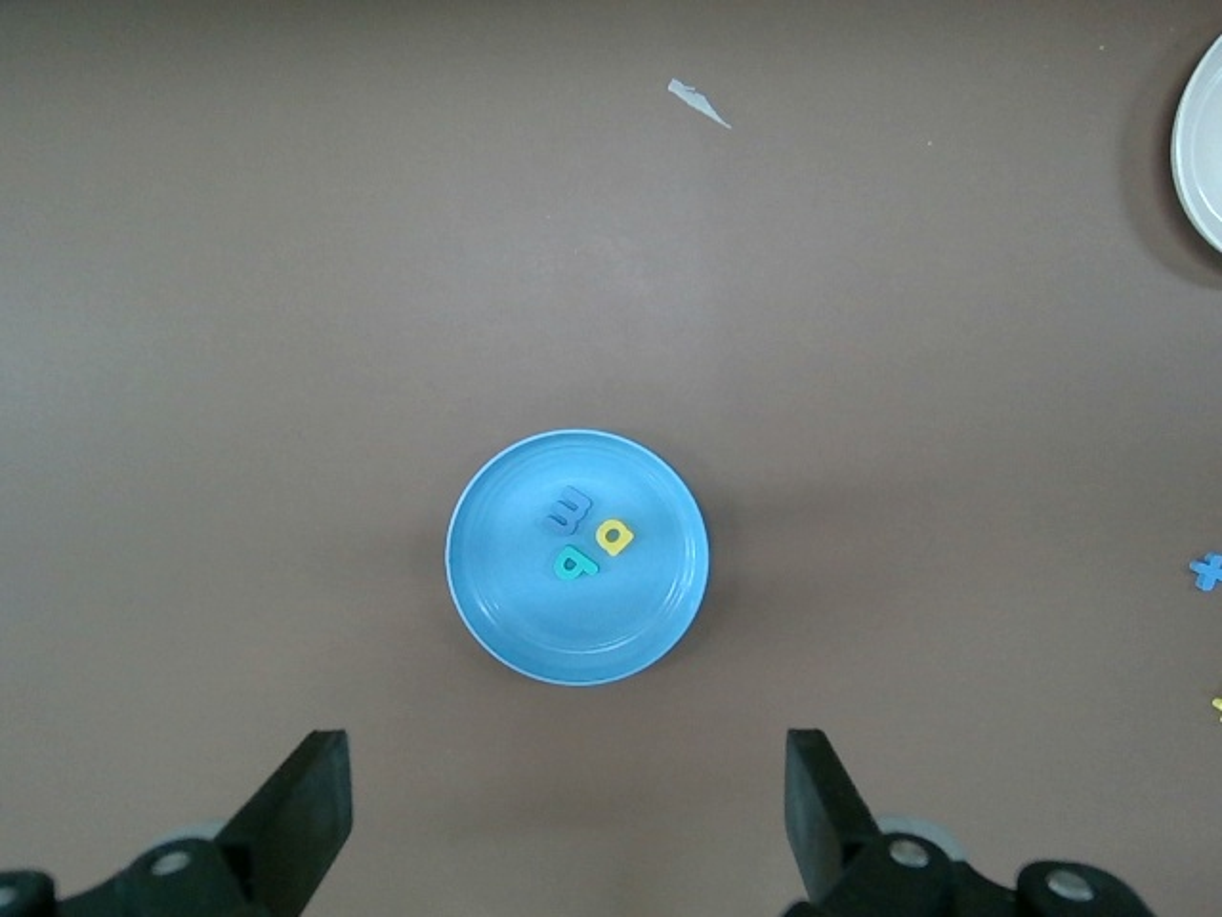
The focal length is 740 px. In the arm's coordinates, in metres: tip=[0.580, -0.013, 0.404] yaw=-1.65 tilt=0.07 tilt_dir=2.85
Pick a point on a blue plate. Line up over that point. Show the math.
Blue plate: pixel (575, 597)
Where the gripper would land: (611, 466)
Offset right in the image ≈ -0.030 m
Offset up in the image ≈ -0.102 m
Image right, in the arm's axes = (cos(yaw), sin(yaw)) = (cos(-1.65), sin(-1.65)) = (-0.079, -0.997)
Image up, in the arm's axes = (-sin(yaw), cos(yaw)) = (0.997, -0.079)
Move = offset right * image right + offset up * image up = -0.030 * (-0.079, -0.997) + (-0.102) * (0.997, -0.079) = (-0.099, 0.038) m
Target = tip + move = (0.580, -0.013) + (-0.099, 0.038) = (0.481, 0.025) m
Distance to move = sqrt((-0.099)^2 + 0.038^2) = 0.106 m
Lined up already (within 0.02 m)? 0.106 >= 0.02, so no
